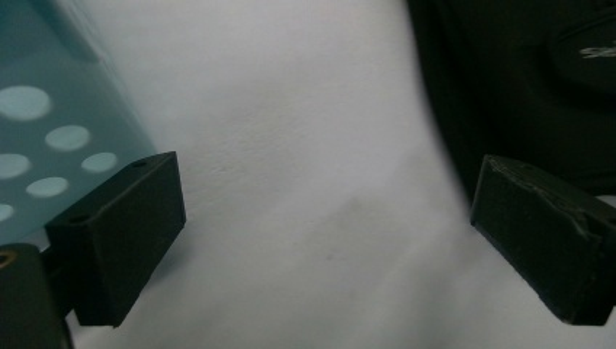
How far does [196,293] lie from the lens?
10.3 centimetres

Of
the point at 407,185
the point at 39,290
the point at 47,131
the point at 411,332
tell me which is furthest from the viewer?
the point at 407,185

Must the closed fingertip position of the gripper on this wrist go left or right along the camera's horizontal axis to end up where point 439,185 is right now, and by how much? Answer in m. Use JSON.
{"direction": "right", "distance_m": 0.043}

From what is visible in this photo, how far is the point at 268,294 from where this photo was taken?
10.4 cm

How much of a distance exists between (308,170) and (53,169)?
8.1cm

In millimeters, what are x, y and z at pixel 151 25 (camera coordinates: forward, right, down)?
(152, -76, -72)

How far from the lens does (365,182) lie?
0.408 ft

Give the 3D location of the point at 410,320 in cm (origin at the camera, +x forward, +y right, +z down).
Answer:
(10.4, 3.4, 4.8)

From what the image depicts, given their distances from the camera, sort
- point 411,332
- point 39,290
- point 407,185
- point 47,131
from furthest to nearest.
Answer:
point 407,185, point 411,332, point 47,131, point 39,290

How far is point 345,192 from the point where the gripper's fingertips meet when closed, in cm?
1.2

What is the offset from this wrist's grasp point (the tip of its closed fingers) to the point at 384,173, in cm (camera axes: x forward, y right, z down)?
(1.5, 2.1, -0.2)

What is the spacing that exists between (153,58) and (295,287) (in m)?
0.118

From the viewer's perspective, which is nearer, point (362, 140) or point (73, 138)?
point (73, 138)

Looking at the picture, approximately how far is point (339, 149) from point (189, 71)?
7.6 cm

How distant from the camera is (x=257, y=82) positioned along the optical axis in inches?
5.57

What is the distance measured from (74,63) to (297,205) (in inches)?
3.04

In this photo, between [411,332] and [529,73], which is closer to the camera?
[411,332]

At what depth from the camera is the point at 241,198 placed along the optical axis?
0.387 feet

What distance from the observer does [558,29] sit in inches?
5.50

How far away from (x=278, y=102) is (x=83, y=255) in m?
0.098

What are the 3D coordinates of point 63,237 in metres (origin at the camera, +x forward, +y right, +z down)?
(0.055, -0.043, 0.011)

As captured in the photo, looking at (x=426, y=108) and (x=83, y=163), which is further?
(x=426, y=108)

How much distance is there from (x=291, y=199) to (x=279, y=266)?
25 millimetres

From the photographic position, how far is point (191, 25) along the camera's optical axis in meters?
0.153

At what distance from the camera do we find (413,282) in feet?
0.358

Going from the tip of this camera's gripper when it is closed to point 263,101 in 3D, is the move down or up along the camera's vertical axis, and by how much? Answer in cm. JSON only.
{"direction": "up", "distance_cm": 3.4}

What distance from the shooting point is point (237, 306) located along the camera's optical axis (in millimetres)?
102
